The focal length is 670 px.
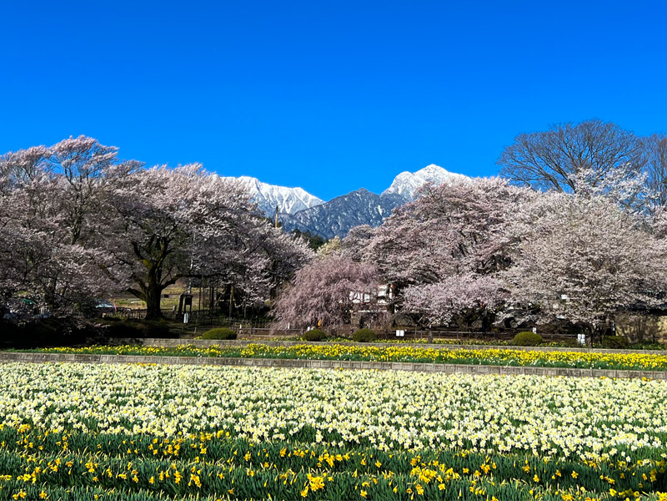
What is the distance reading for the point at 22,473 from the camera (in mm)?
6023

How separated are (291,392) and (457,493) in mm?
6774

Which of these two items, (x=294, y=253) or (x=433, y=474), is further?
(x=294, y=253)

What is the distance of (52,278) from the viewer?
28.7 metres

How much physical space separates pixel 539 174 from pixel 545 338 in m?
17.6

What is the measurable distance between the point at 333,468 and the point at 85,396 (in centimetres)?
626

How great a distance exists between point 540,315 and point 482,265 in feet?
21.8

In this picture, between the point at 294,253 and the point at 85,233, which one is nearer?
the point at 85,233

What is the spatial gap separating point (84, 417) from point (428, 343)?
17.0 m

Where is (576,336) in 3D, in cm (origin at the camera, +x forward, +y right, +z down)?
(2745, 1036, 366)

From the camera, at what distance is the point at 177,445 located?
7129 mm

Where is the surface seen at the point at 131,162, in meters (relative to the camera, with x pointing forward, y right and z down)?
(38.43, -11.02, -4.85)

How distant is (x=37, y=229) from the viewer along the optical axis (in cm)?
3217

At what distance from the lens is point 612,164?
4036 centimetres

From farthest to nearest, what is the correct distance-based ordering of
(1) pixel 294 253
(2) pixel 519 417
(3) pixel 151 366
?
(1) pixel 294 253 > (3) pixel 151 366 > (2) pixel 519 417

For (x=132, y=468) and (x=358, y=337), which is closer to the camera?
(x=132, y=468)

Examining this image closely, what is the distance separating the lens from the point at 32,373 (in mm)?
15239

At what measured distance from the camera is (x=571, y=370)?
14.7 meters

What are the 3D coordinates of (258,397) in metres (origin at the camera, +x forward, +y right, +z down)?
(11.01, -1.20, 2.38)

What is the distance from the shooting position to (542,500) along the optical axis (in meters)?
4.69

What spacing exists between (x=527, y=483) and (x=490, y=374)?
9.71 m

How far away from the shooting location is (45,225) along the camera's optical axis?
32484 mm

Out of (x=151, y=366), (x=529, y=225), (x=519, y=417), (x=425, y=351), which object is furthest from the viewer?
(x=529, y=225)
